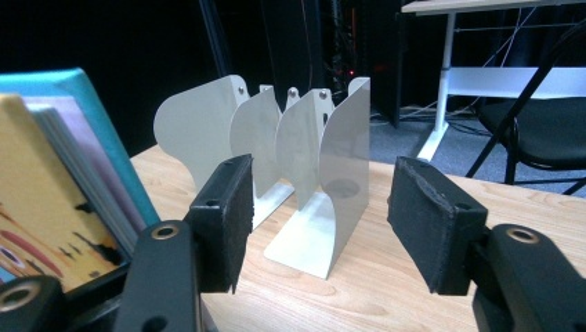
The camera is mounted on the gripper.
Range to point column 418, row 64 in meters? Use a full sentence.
From where the picture was taken, point column 418, row 64 is about 1.79 metres away.
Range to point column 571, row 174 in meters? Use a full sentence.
From where the picture was taken, point column 571, row 174 is about 1.32 metres away.
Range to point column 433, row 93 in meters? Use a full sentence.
From where the picture was taken, point column 433, row 93 is about 1.84 metres away.
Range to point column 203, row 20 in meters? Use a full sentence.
From where the picture was taken, point column 203, row 20 is about 1.46 metres away.
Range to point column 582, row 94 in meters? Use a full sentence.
From where the picture was taken, point column 582, row 94 is about 1.37 metres away.
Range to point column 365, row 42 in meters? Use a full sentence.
From where the picture was taken, point column 365, row 42 is about 1.92 metres away.
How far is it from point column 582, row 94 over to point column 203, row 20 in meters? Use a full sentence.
The 3D distance between point column 582, row 94 and point column 203, row 20 comes to 1.81 metres.
